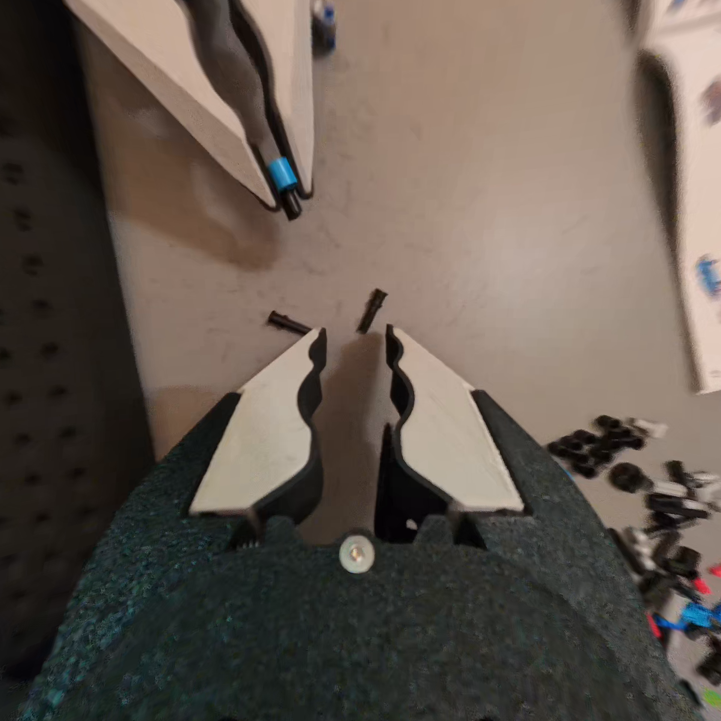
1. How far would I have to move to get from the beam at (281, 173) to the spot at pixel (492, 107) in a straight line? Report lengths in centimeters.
The estimated distance from the spot at pixel (492, 107) to the beam at (281, 173) is 12.9 cm.
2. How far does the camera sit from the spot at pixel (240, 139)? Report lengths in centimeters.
Relative to the camera, the spot at pixel (240, 139) sits at a depth of 9.4 cm.
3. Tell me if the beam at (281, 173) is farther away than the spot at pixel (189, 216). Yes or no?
no
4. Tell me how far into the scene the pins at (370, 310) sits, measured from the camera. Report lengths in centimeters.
The camera sees the pins at (370, 310) at a depth of 16.1 cm.
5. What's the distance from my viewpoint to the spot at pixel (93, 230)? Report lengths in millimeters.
The depth of the spot at pixel (93, 230) is 156 mm.
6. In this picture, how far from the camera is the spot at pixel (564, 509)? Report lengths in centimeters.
The spot at pixel (564, 509) has a depth from the camera of 6.2 cm.
